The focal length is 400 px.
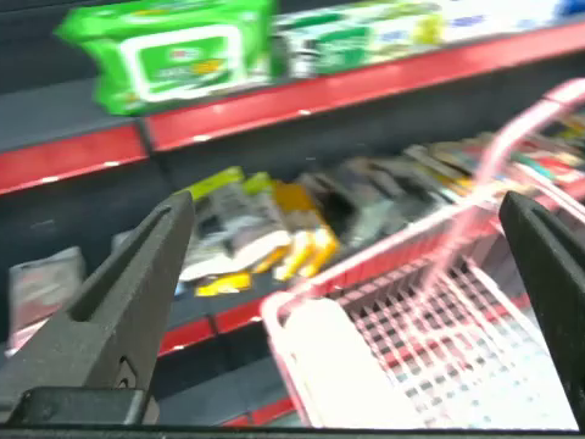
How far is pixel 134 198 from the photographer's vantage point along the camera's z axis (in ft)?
2.866

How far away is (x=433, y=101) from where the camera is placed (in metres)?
1.014

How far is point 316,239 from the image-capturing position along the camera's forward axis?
0.818 m

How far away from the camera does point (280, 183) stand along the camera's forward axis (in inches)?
38.14

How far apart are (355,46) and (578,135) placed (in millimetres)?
932

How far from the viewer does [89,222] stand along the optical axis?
0.865m

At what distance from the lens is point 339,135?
984mm

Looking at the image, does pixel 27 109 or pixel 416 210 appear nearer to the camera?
pixel 27 109

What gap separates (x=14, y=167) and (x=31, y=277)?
44.2 cm

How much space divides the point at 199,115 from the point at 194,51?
75 millimetres

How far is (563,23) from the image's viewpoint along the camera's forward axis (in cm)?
65.9

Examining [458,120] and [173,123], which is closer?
[173,123]

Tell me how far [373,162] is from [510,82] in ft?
1.484

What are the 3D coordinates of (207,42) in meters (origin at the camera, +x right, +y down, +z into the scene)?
(-0.093, -0.194, 0.443)

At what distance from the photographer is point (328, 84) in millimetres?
537

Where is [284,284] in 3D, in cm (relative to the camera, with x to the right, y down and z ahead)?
(-1.6, 13.1, 80.2)

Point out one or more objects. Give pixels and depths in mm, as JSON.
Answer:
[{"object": "green wipes pack", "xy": [171, 55], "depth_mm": 439}, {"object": "cart", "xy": [279, 320], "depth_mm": 526}]
